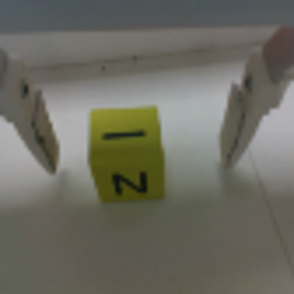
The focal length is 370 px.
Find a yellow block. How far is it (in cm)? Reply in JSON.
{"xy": [127, 152], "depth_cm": 14.9}
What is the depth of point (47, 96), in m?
0.224
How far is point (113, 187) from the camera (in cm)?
16.5
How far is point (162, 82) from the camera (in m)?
0.229
